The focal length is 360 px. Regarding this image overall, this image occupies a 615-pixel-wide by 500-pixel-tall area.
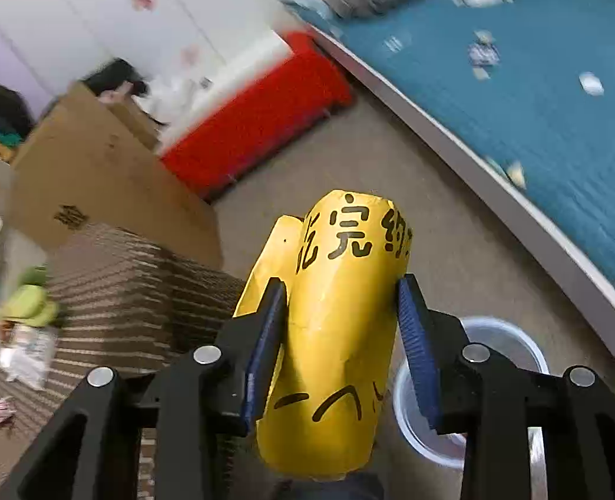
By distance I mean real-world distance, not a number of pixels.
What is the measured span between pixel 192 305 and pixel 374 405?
0.787 feet

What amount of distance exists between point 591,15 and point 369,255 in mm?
848

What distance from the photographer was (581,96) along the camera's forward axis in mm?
420

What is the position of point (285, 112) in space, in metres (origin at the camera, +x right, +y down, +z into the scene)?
(-0.091, -0.537, 1.365)

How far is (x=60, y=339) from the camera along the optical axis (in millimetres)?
315

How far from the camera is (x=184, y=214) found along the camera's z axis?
1287 mm

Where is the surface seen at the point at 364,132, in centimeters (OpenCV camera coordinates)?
(21.5, -44.8, 132.6)

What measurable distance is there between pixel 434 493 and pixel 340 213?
2.679 feet

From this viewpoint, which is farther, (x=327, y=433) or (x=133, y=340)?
(x=133, y=340)

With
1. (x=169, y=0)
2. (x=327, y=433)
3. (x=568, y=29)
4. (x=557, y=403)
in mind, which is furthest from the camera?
(x=169, y=0)

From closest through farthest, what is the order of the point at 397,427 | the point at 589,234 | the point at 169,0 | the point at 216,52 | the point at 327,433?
1. the point at 327,433
2. the point at 589,234
3. the point at 397,427
4. the point at 169,0
5. the point at 216,52

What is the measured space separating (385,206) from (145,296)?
22.1cm

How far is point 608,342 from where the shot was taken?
37.7 centimetres

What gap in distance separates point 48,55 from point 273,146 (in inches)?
46.24

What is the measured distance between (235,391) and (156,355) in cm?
17.4

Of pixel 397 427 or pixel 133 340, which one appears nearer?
pixel 133 340

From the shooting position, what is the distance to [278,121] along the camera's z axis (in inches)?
54.41

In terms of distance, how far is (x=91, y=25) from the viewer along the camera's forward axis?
1150mm

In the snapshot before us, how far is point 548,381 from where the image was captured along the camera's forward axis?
6.8cm

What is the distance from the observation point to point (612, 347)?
1.208 ft

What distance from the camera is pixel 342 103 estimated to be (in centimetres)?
140.5

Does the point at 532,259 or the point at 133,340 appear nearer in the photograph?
the point at 133,340

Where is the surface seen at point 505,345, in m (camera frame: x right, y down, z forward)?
(0.339, 0.180, 0.554)
